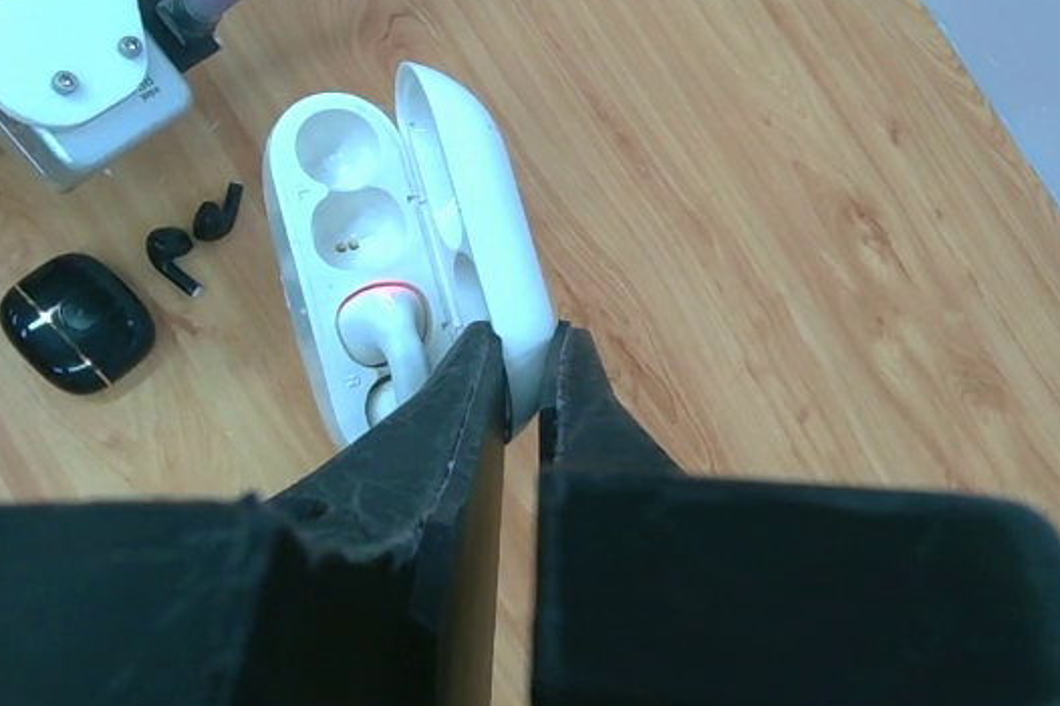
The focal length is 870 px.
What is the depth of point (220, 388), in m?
0.36
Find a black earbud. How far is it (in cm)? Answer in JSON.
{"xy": [216, 216], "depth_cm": 37.2}
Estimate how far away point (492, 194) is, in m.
0.14
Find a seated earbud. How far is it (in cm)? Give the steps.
Pixel: (383, 313)
Opposite edges: (363, 364), (424, 303)
Apparent span = sqrt((424 - 363)**2 + (364 - 303)**2) = 86 px
True span ~ 1.4 cm
Depth = focal length * true span / apparent span = 870 * 1.4 / 86 = 14.2 cm
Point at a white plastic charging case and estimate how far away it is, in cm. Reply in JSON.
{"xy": [395, 202], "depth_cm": 15.1}
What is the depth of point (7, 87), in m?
0.20
